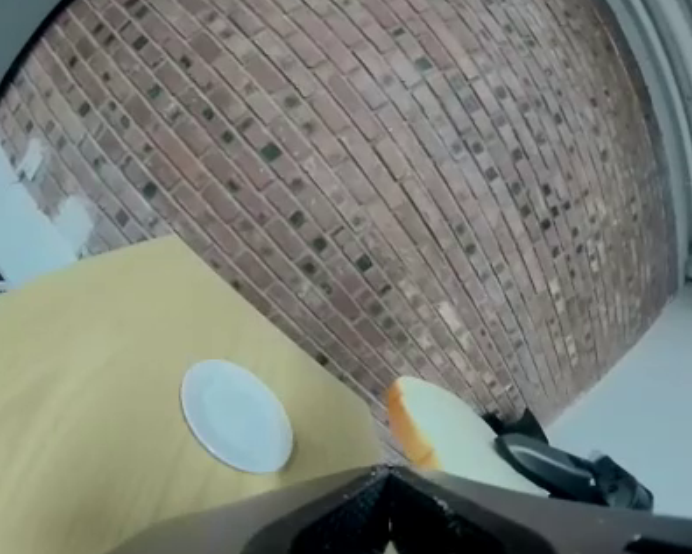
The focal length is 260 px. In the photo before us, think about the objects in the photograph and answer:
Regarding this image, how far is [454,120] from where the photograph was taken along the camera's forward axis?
706 mm

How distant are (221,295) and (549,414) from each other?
158.3cm

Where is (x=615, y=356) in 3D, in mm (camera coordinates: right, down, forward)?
(1543, 387, 1002)

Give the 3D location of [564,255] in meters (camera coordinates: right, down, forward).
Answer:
(0.833, -0.123, 0.828)

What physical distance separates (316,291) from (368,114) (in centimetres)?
51.2

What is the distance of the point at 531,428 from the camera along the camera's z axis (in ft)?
2.719

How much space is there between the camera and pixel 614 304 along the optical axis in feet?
3.000

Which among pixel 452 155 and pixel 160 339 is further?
pixel 452 155

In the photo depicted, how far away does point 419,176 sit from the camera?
2.410ft

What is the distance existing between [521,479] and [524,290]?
2.971 ft

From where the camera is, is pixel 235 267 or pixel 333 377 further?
pixel 235 267

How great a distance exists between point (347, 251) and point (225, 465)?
0.616m

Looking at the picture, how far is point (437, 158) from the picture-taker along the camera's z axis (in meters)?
0.727

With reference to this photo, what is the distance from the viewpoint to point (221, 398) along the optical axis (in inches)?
11.28

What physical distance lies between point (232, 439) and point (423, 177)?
0.753m

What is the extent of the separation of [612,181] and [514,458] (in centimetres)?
129.3

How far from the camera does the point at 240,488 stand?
210 millimetres

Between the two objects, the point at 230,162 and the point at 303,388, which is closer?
the point at 303,388

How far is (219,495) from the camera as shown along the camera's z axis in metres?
0.188

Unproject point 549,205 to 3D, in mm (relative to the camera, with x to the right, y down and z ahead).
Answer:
(701, -286, 782)

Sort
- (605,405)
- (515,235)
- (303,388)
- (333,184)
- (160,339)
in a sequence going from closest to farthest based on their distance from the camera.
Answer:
(160,339)
(303,388)
(333,184)
(515,235)
(605,405)

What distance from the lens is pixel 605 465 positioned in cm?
12.1

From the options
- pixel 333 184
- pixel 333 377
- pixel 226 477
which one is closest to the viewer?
pixel 226 477
